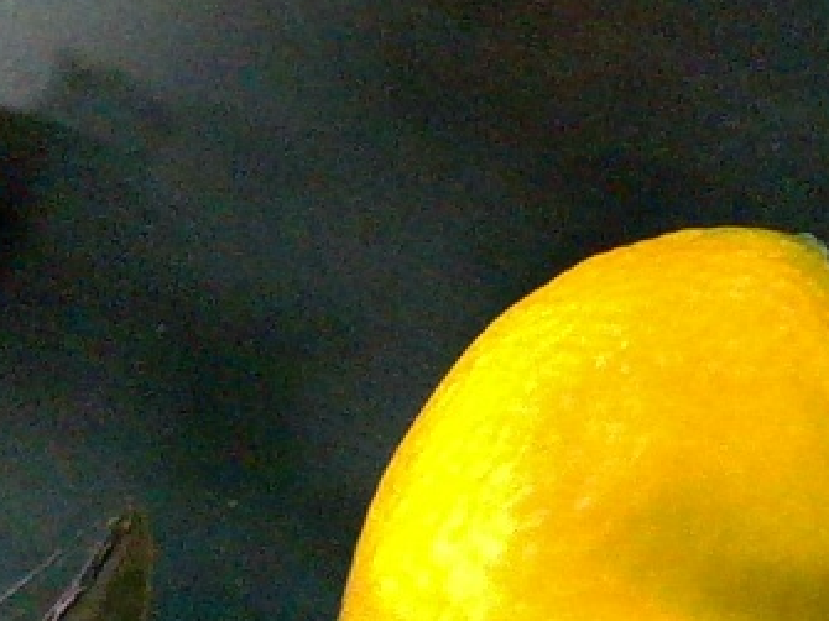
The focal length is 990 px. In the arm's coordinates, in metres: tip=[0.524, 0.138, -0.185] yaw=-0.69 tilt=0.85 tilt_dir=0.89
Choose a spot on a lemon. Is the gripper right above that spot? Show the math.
Lemon: at (634, 577)
Spot straight below the gripper: (540, 551)
Gap right in the picture ~ 0.006 m
Gap up in the picture ~ -0.004 m
Picture right, in the arm's axes = (cos(yaw), sin(yaw)) = (cos(-0.69), sin(-0.69)) = (0.771, -0.637)
Picture up, in the arm's axes = (-sin(yaw), cos(yaw)) = (0.637, 0.771)
Move = gap right * picture right + gap up * picture up = 0.006 * (0.771, -0.637) + (-0.004) * (0.637, 0.771) = (0.002, -0.007) m
Goal = tip + move = (0.524, 0.138) + (0.002, -0.007) = (0.526, 0.131) m
Length of the move = sqrt(0.002**2 + (-0.007)**2) = 0.007 m
Lined up (within 0.02 m)? 0.007 < 0.02, so yes
